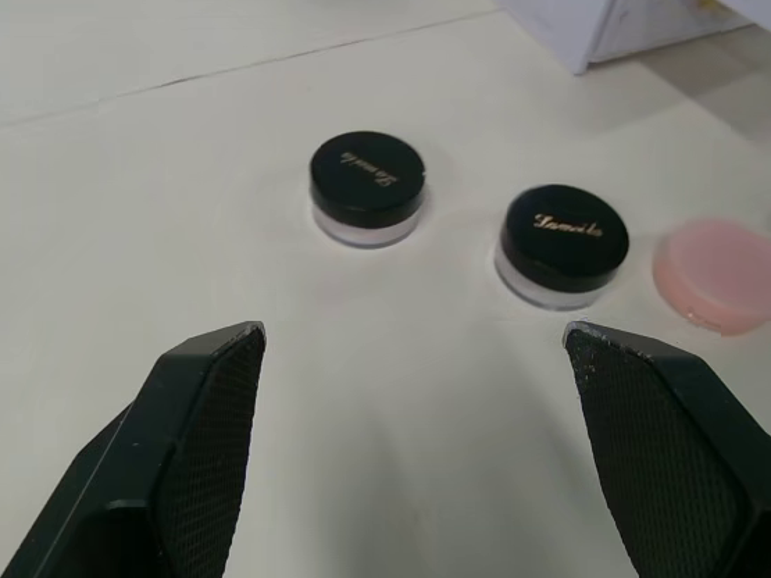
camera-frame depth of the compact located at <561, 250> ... 22.2 cm.
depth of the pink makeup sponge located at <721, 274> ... 23.7 cm.
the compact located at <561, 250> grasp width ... 4.8 cm.
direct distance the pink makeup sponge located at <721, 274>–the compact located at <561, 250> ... 7.8 cm.
